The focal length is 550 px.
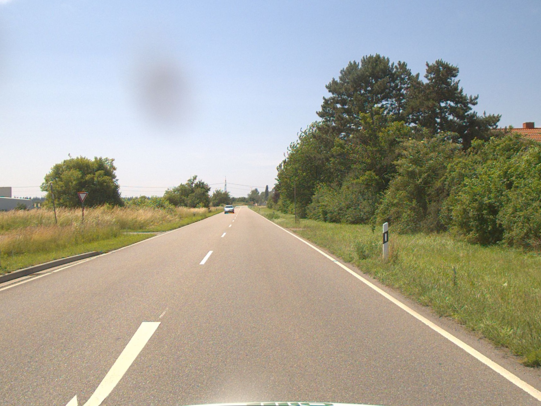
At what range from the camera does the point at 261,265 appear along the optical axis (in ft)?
45.2

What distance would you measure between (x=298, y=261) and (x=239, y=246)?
17.7 ft

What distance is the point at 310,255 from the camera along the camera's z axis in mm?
16350

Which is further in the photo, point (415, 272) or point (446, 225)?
point (446, 225)

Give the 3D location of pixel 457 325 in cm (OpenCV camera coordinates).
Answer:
(238, 148, 699)

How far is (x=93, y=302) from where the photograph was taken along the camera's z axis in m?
8.68

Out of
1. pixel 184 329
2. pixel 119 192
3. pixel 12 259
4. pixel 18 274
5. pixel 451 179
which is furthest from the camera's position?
pixel 119 192

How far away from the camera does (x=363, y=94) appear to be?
176 feet

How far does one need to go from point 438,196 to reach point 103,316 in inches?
789

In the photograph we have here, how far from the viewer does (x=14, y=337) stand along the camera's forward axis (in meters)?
6.41

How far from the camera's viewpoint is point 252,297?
9.01m

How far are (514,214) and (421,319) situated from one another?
10765 millimetres

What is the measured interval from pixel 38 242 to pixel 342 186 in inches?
1191

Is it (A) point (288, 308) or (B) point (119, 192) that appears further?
(B) point (119, 192)

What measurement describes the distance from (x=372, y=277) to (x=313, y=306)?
3499 mm

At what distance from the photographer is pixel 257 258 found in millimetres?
15511

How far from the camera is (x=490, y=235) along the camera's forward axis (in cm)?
1804

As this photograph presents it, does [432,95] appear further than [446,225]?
Yes

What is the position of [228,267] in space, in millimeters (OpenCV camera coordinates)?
(-1002, 1477, 13054)

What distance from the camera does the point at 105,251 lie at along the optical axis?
18790 millimetres

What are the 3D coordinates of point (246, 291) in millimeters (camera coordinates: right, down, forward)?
(-428, 1484, 9632)

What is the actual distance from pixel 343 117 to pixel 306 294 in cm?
4165

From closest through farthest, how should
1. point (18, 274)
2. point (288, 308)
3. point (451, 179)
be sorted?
1. point (288, 308)
2. point (18, 274)
3. point (451, 179)
